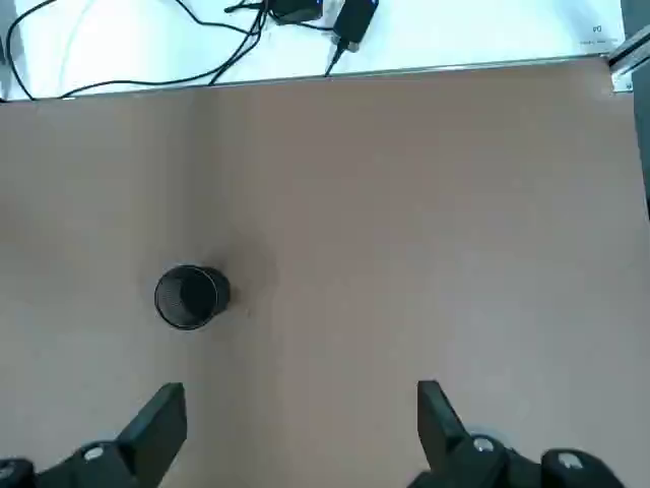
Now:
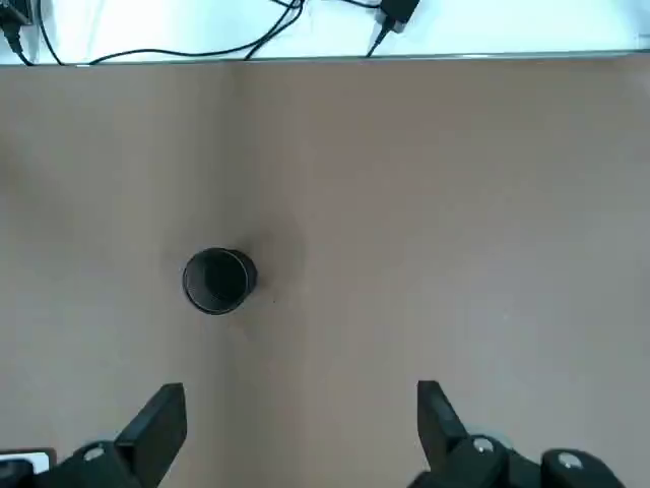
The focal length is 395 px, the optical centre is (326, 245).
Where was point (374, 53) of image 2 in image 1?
[332, 72]
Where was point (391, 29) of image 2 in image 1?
[346, 49]
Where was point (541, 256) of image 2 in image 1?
[505, 256]
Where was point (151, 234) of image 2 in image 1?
[126, 256]
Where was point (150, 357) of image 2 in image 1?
[130, 376]
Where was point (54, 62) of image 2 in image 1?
[26, 98]
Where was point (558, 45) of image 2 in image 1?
[506, 54]
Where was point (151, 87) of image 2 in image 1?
[121, 116]
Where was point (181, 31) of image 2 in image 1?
[147, 61]
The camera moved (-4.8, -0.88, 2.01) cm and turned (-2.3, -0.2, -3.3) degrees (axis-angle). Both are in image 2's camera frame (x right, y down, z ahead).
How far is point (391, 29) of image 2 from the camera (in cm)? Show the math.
In image 1: (346, 49)
Lens distortion: small
With the camera's turn undone = (346, 49) rotated by (2.3, 0.2, 3.3) degrees = (360, 30)
Parallax in x = 360 - 391 = -31 px
Pixels from centre = 360 - 326 = 34 px
Depth = (focal length * move right - pixels from centre * move ahead) / parallax = (395 * (-4.8) - 34 * 2.01) / (-31) = (-1896 - 68.34) / (-31) = -1964.34 / (-31) = 63.4 cm
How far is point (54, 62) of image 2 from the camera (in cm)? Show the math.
In image 1: (26, 98)
Lens distortion: small
With the camera's turn undone = (26, 98) rotated by (2.3, 0.2, 3.3) degrees = (33, 63)
Parallax in x = 33 - 54 = -21 px
Pixels from centre = 33 - 326 = -293 px
Depth = (focal length * move right - pixels from centre * move ahead) / parallax = (395 * (-4.8) - (-293) * 2.01) / (-21) = (-1896 - (-588.93)) / (-21) = -1307.07 / (-21) = 62.2 cm
